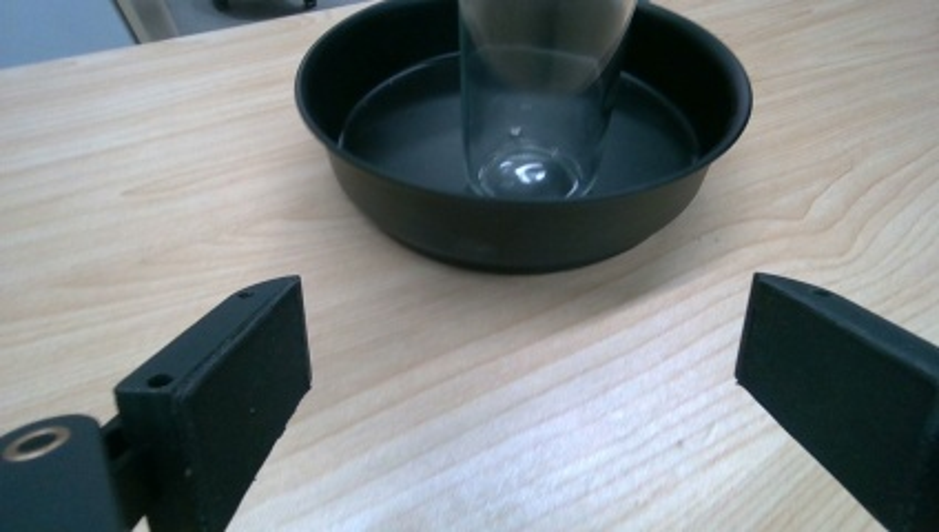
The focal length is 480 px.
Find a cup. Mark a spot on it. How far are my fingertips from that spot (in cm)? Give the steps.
Where the fingertips would meet: at (510, 298), depth ~ 11.4 cm
Cup: at (539, 45), depth ~ 15.4 cm
Ahead = object depth - fingertip depth = 15.4 - 11.4 = 4.0 cm
Right of the fingertips ~ 1.3 cm
Down from the fingertips ~ -7.8 cm
Straight-line distance = sqrt(ahead**2 + right**2 + down**2) = sqrt(4.0**2 + 1.3**2 + (-7.8)**2) = 8.9 cm
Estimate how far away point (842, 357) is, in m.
0.07
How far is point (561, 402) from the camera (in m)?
0.17
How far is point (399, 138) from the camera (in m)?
0.26
